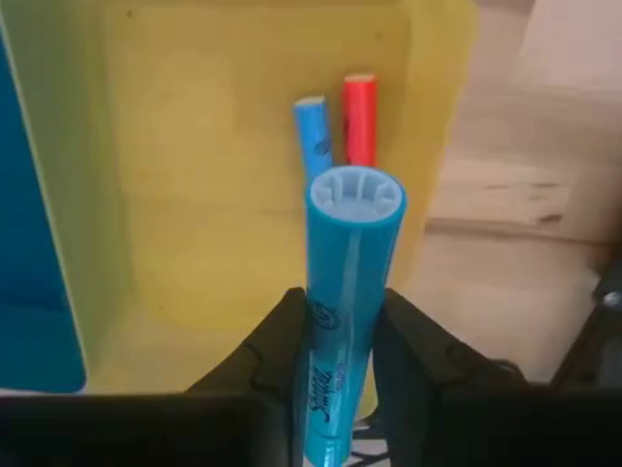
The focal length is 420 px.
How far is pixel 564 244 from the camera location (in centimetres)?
28.7

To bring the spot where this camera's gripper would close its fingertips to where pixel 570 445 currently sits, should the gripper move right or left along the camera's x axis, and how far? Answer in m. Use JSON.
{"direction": "right", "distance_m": 0.017}

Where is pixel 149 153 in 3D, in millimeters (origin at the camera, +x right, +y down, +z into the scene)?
(-101, -50, 257)

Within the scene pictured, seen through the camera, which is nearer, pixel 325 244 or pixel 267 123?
pixel 325 244

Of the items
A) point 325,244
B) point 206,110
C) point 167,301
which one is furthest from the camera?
point 167,301

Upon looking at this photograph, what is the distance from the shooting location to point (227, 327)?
1.071 feet

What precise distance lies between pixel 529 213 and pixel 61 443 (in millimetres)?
293

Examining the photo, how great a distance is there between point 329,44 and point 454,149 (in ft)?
0.316

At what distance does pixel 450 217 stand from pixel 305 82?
0.128m

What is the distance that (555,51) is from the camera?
0.228 meters

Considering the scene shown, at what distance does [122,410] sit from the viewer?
1.33 inches

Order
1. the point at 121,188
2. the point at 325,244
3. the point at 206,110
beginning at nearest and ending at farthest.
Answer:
the point at 325,244 < the point at 206,110 < the point at 121,188

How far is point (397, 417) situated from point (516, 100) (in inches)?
8.63

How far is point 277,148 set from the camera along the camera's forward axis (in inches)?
10.03

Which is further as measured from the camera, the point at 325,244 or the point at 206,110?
the point at 206,110

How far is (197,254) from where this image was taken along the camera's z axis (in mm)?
294

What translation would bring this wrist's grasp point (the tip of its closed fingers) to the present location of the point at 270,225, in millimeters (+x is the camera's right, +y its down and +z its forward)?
(-34, -25, 172)

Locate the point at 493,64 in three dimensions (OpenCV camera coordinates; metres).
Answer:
(0.099, -0.092, 0.231)

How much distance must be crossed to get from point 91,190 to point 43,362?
13.5 cm

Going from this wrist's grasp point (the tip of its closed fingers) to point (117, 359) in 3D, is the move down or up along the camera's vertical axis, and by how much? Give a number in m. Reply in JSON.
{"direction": "down", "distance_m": 0.070}

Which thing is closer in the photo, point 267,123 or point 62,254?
point 62,254

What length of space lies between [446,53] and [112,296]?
0.850 ft

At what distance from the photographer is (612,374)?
0.305 m

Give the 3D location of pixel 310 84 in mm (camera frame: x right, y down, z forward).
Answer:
(-1, -84, 236)

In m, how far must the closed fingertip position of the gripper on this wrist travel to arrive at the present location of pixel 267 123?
0.165

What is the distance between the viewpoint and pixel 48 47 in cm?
19.2

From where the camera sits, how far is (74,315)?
0.231 meters
